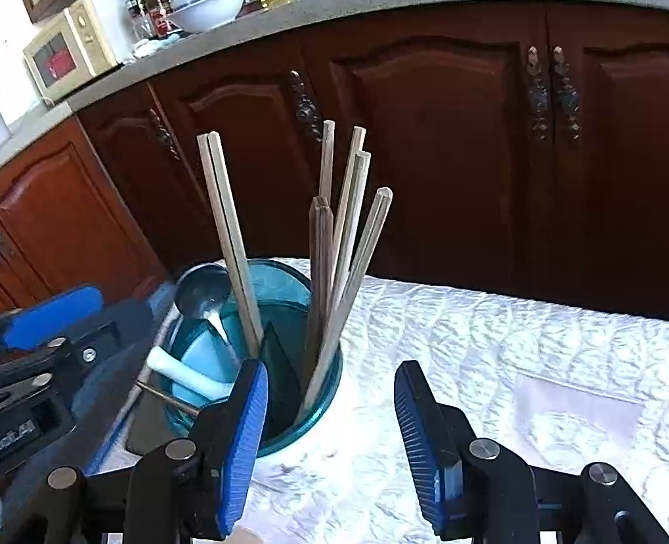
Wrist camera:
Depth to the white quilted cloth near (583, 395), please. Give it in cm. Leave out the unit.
24.5

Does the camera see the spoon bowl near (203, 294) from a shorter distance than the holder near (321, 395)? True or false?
False

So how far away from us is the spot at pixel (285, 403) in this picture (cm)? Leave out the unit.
24.7

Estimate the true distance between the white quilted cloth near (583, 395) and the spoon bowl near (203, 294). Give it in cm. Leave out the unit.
28.1

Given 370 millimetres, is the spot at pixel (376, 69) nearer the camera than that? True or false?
False

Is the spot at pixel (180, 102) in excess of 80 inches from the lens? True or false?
False

